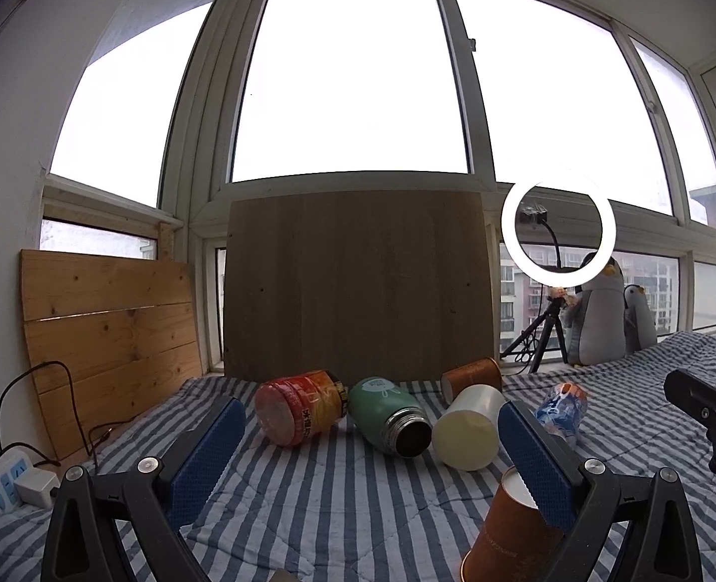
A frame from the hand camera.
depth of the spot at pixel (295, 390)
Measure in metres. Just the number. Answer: 0.341
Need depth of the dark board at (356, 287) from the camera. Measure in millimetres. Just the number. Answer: 596
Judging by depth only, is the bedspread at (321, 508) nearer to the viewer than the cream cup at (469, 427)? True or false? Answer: true
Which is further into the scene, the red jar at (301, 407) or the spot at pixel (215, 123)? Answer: spot at pixel (215, 123)
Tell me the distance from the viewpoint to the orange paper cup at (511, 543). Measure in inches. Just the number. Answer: 4.2
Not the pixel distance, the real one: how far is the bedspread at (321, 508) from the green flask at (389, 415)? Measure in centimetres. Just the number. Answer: 12.4
